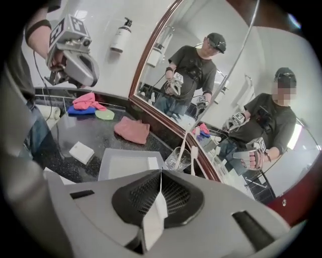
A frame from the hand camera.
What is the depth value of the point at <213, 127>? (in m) Maybe 0.903 metres.
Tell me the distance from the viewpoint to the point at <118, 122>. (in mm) I'd say 371 millimetres.
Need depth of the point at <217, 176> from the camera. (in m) 0.174 metres from the camera.
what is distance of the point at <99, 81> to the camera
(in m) Approximately 0.301 metres.
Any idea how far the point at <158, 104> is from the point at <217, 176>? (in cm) About 37.0 centimetres, straight-line.
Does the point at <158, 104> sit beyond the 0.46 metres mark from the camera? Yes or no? No.
